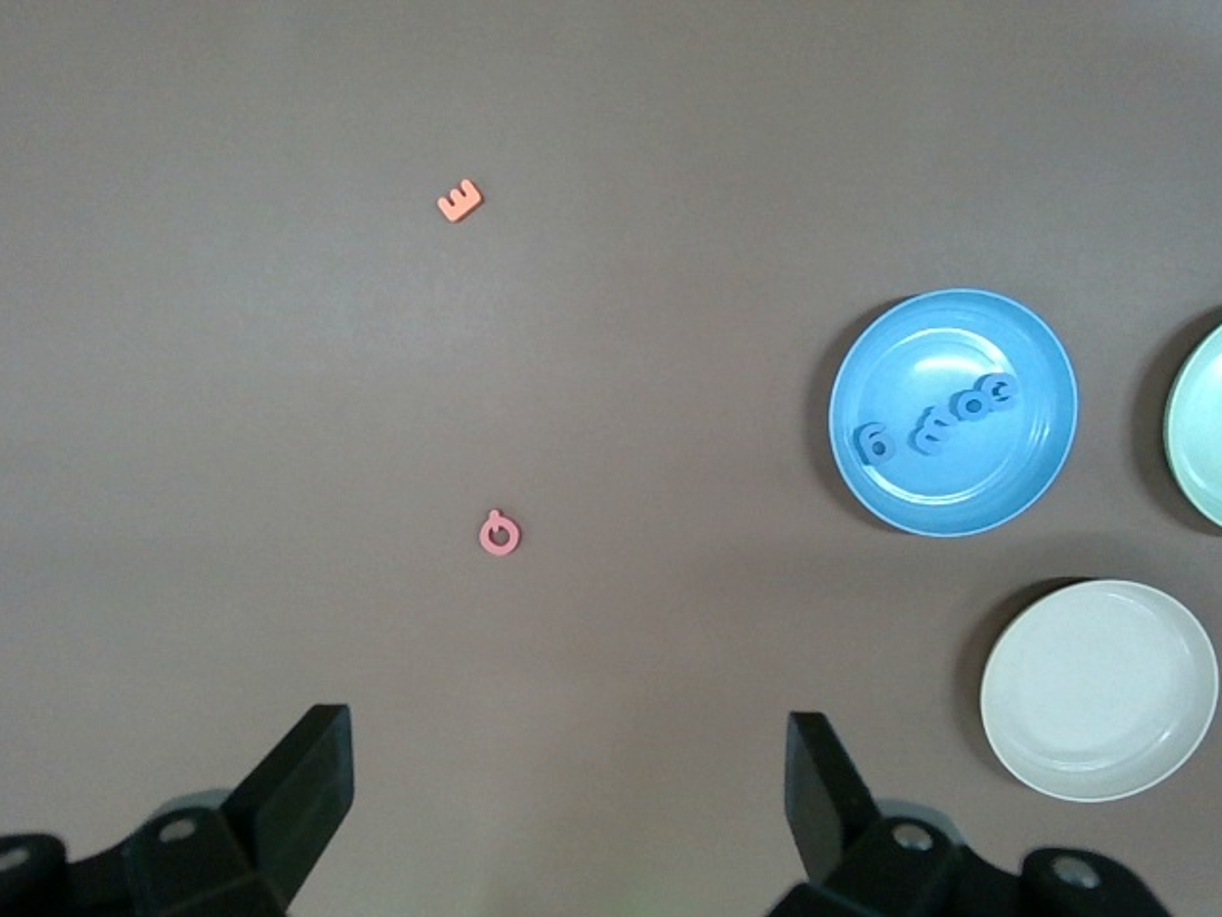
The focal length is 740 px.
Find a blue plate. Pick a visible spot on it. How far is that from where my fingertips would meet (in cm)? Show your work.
Where the fingertips would meet: pixel (570, 746), depth ~ 16.4 cm
Blue plate: pixel (1014, 344), depth ~ 58.8 cm
Ahead = object depth - fingertip depth = 58.8 - 16.4 = 42.4 cm
Right of the fingertips ~ 32.8 cm
Down from the fingertips ~ -15.9 cm
Straight-line distance = sqrt(ahead**2 + right**2 + down**2) = sqrt(42.4**2 + 32.8**2 + (-15.9)**2) = 55.9 cm
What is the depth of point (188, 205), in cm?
59.5
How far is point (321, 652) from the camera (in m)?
0.643
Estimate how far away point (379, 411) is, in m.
0.615
